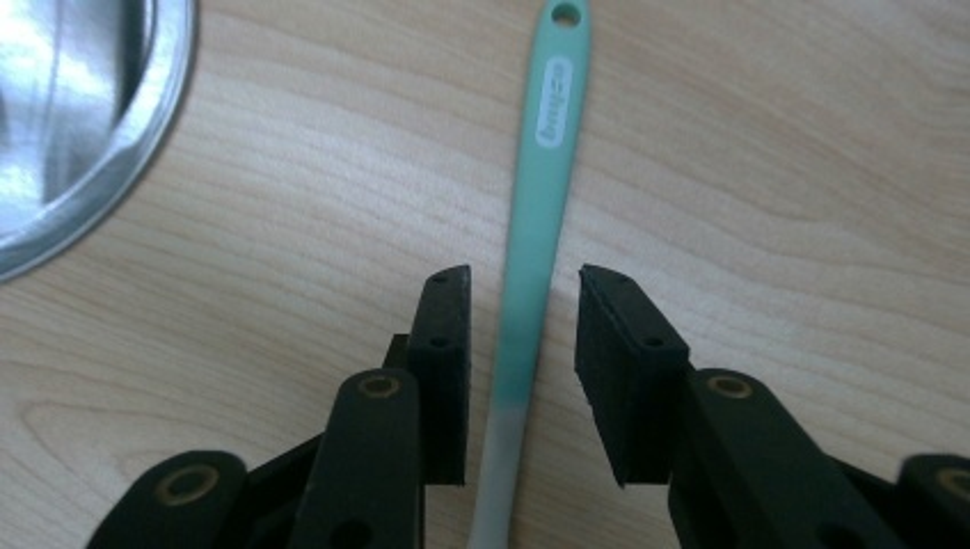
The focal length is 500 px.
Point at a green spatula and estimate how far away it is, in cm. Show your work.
Position in the image: (538, 218)
Edges: (503, 271), (551, 277)
Apparent size = sqrt((551 - 503)^2 + (277 - 271)^2) = 48 px
Real size ≈ 1.2 cm
Distance = focal length * real size / apparent size = 500 * 1.2 / 48 = 12.5 cm
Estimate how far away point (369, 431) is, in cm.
6.0
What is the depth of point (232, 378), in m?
0.127
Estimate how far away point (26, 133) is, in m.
0.130
